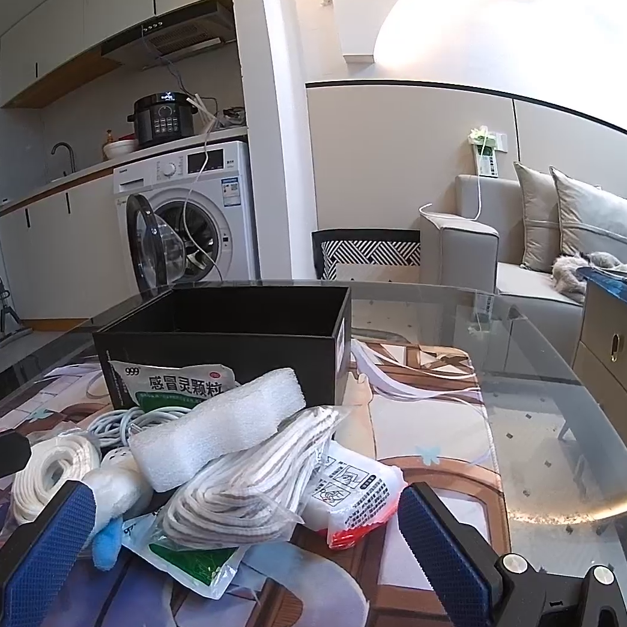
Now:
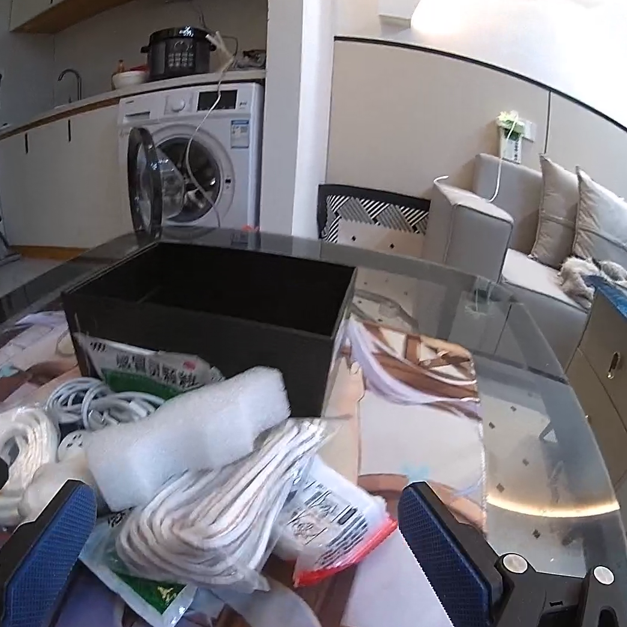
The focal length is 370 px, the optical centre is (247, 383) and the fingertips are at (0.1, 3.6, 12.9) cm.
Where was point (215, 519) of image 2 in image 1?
[251, 477]
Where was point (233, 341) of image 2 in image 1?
[249, 351]
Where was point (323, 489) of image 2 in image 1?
[343, 464]
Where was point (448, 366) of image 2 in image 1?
[448, 366]
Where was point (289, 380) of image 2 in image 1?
[300, 377]
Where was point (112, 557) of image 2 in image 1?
[160, 537]
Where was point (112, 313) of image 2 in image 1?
[141, 343]
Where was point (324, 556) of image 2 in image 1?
[352, 517]
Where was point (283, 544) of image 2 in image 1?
[313, 508]
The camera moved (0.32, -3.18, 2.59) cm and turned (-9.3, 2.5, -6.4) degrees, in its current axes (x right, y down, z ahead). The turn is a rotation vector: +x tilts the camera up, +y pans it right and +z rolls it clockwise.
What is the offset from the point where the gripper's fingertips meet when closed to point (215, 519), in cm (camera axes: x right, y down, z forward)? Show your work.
Same point in image 1: (251, 477)
Lens distortion: small
Without the rotation = (251, 477) rotated by (9.3, -2.5, 6.4) degrees = (228, 414)
Shift in y = 414 - 519 = -105 px
Pixels from centre = 414 - 383 = 31 px
Depth = (focal length · move down - pixels from centre · move ahead) / shift = (370 · (-3.18) - 31 · 2.59) / (-105) = (-1176.6 - 80.29) / (-105) = -1256.89 / (-105) = 12.0 cm
Right of the camera ≈ -1.1 cm
Down from the camera ≈ 4.6 cm
From the fingertips = (right, down, depth) - fingertips = (-1.1, 4.6, 12.0) - (0.1, 3.6, 12.9) = (-1.2, 1.0, -0.9) cm
Between the fingers? yes
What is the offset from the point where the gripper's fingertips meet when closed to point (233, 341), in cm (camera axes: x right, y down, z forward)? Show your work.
Same point in image 1: (249, 351)
Lens distortion: small
Without the rotation = (249, 351) rotated by (9.3, -2.5, 6.4) degrees = (240, 289)
Shift in y = 289 - 341 = -52 px
Pixels from centre = 289 - 383 = -94 px
Depth = (focal length · move down - pixels from centre · move ahead) / shift = (370 · (-3.18) - (-94) · 2.59) / (-52) = (-1176.6 - (-243.46)) / (-52) = -933.14 / (-52) = 17.9 cm
Right of the camera = (x - centre x) · depth / focal length = (233 - 247) · 17.9 / 370 = -0.7 cm
Down from the camera = (y - centre y) · depth / focal length = (341 - 383) · 17.9 / 370 = -2.0 cm
From the fingertips = (right, down, depth) - fingertips = (-0.7, -2.0, 17.9) - (0.1, 3.6, 12.9) = (-0.8, -5.6, 5.0) cm
Between the fingers? no
